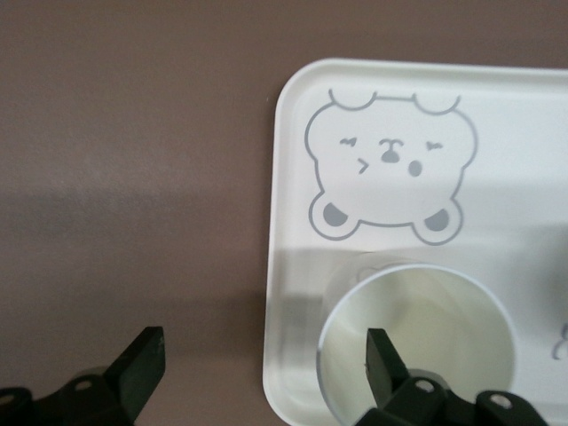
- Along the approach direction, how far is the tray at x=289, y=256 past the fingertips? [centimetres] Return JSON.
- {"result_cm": 5.1}
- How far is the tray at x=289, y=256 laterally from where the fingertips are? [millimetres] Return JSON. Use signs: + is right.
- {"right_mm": 12}
